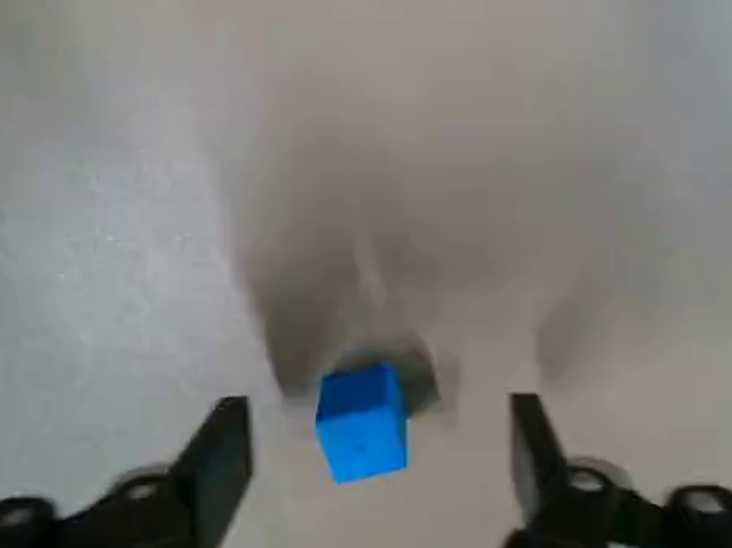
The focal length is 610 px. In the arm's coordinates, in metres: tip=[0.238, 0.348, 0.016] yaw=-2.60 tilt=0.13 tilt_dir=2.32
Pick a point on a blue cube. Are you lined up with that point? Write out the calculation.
Blue cube: pixel (365, 420)
Spot straight below the gripper: (385, 411)
Gap right in the picture ≈ -0.005 m
Gap up in the picture ≈ 0.004 m
Picture right, in the arm's axes = (cos(yaw), sin(yaw)) = (cos(-2.60), sin(-2.60)) = (-0.857, -0.516)
Picture up, in the arm's axes = (-sin(yaw), cos(yaw)) = (0.516, -0.857)
Move = gap right · picture right + gap up · picture up = -0.005 · (-0.857, -0.516) + 0.004 · (0.516, -0.857) = (0.006, -0.001) m
Target = tip + move = (0.238, 0.348) + (0.006, -0.001) = (0.244, 0.347) m
Length of the move = √(0.006² + (-0.001)²) = 0.006 m
Lined up (within 0.02 m)? 0.006 < 0.02, so yes
